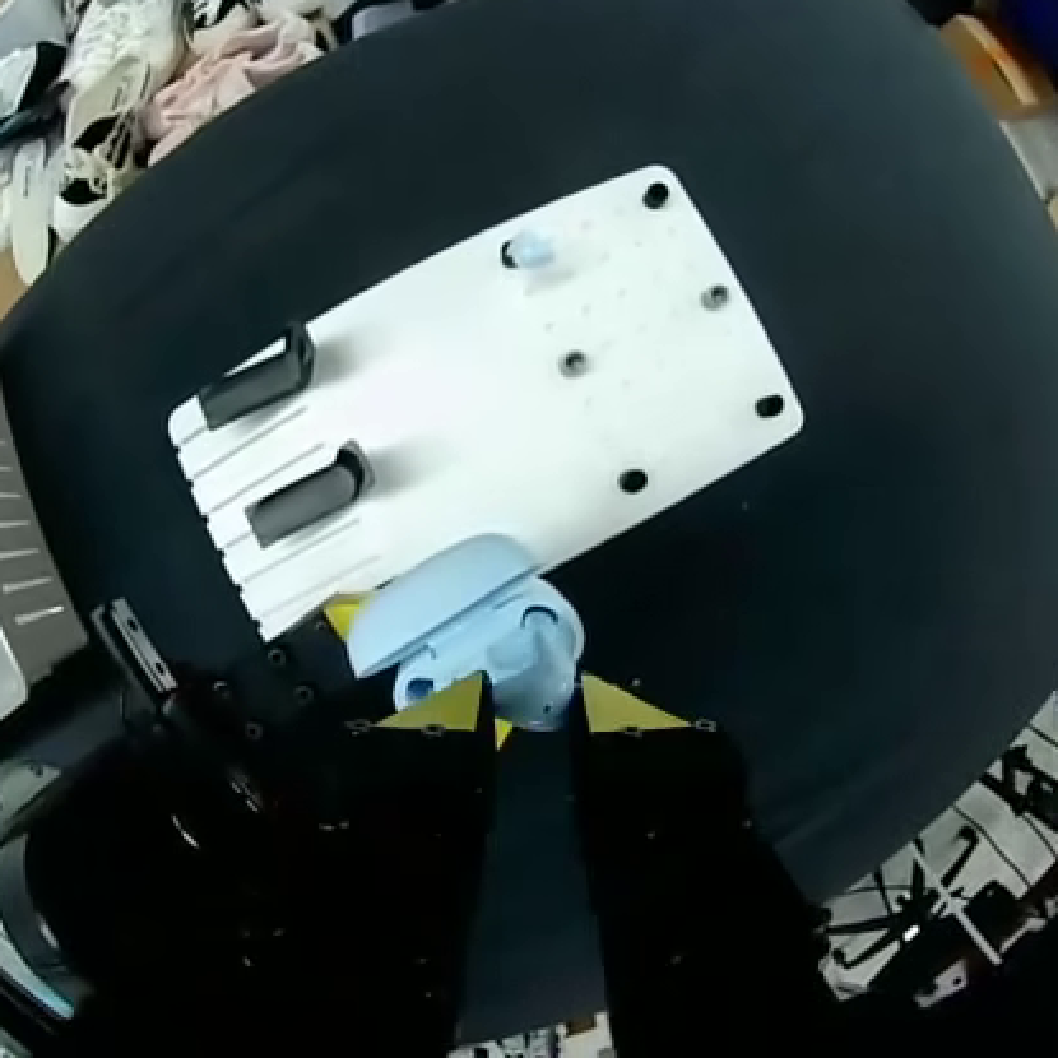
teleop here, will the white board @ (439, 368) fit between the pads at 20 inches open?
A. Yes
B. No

A

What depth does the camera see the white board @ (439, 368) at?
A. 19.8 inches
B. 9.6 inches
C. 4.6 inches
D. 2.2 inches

B

